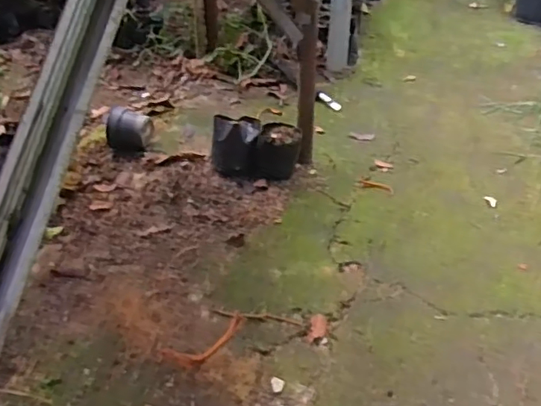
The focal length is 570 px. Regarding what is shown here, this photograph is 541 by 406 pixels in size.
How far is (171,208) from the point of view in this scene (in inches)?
55.67

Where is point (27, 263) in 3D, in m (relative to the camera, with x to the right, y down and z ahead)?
(-0.211, 0.052, 0.506)

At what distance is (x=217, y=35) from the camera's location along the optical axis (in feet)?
6.904

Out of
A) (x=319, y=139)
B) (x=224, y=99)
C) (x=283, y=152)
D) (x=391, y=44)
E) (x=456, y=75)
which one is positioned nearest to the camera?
(x=283, y=152)

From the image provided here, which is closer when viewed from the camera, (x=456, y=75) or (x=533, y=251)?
(x=533, y=251)

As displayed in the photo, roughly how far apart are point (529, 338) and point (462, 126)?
87.1cm

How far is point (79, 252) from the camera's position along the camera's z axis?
1281 millimetres

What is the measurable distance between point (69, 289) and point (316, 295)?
1.640 ft

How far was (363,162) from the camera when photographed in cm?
163.3

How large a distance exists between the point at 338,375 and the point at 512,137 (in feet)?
3.556

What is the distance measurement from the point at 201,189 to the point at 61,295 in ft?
1.448

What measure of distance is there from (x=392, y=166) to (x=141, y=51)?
4.165 feet

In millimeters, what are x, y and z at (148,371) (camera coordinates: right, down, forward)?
(-210, 287, 1019)

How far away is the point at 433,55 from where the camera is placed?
2.298 meters

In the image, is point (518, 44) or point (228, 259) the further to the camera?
point (518, 44)

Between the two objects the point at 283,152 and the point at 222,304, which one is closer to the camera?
the point at 222,304

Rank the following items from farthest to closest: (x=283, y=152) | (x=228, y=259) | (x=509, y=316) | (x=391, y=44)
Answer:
(x=391, y=44), (x=283, y=152), (x=228, y=259), (x=509, y=316)

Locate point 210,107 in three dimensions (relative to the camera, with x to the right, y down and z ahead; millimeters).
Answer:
(-193, -310, 1840)

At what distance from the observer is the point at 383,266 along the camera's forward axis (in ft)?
4.159

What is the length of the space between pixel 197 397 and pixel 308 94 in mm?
812

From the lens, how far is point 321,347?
1.087m

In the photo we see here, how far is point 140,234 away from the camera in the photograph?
134.1 cm

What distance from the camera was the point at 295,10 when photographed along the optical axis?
1.351 meters
